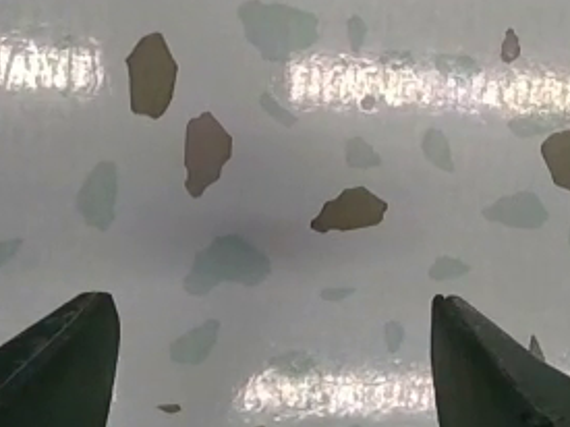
- Depth of the spot at (25,127) from the viewer? Answer in a sentence.
- I'd estimate 20.0 cm.
- Which is closest to the camera between the spot at (25,125) and the spot at (71,363)? Answer in a sentence.
- It's the spot at (71,363).
- How far back from the lens is the spot at (475,123)? Tell me briefly.
- Maybe 20.7 cm.
- camera to the spot at (349,19) distance pls
Answer in a sentence.
- Its depth is about 20.1 cm.
- I want to know how far the spot at (185,156) is from the camera. Tell me briefly.
- Around 20.4 cm.
- Estimate, in the real 3D scene, the distance from the spot at (25,125) to the spot at (185,156). Tell me briefly.
- About 4.0 cm apart.
